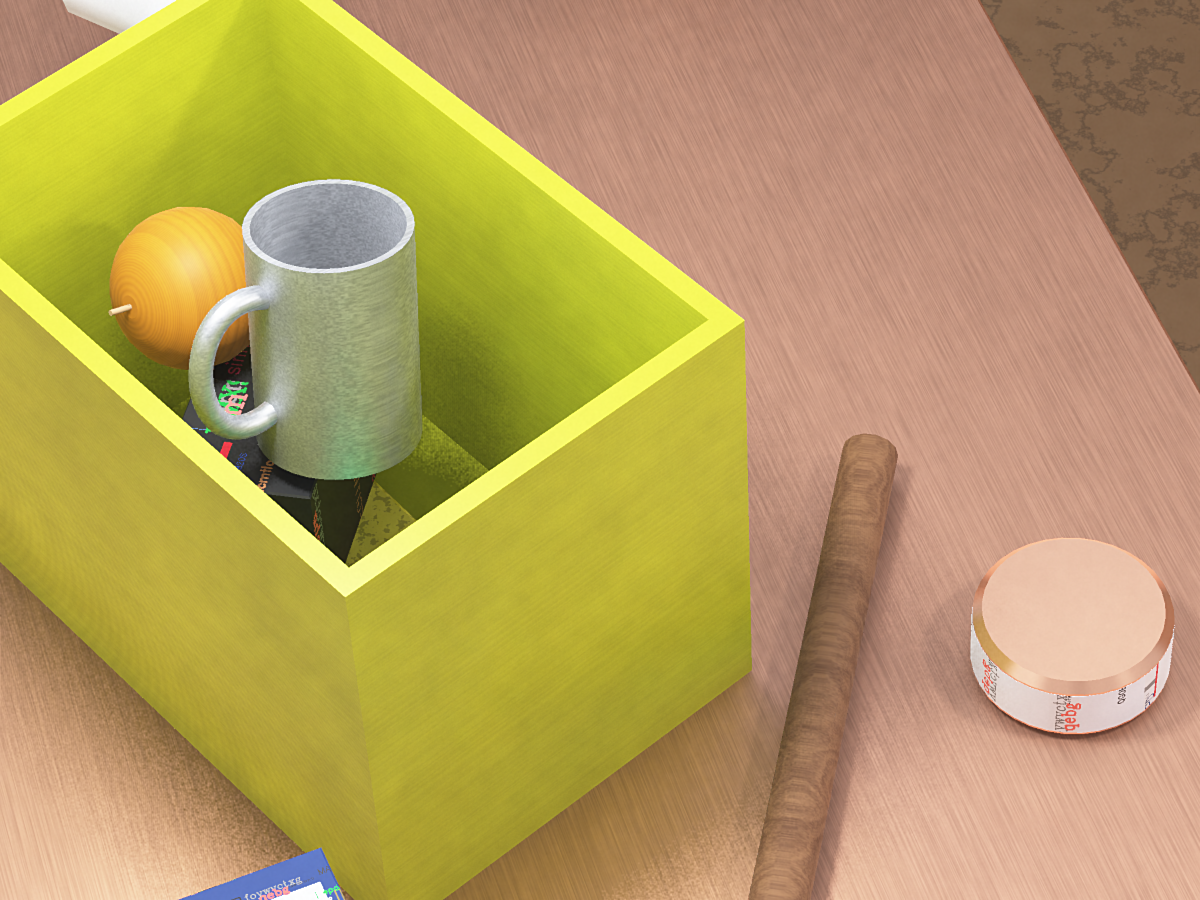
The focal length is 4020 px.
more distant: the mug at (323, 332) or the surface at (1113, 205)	The surface at (1113, 205)
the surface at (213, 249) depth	5 feet
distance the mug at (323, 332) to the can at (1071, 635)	1 foot
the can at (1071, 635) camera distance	6 feet
